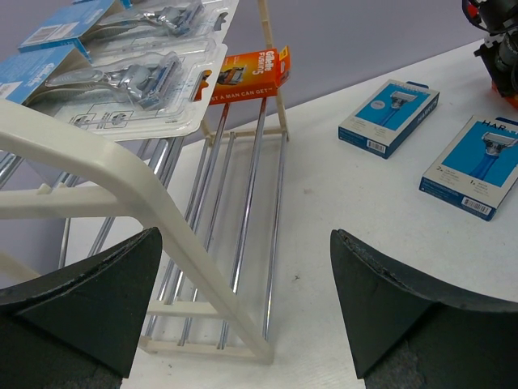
Operator: How far is the orange box near 252,74 from the end of the gripper fingers?
A) 1333mm B) 380mm C) 712mm
Robot: B
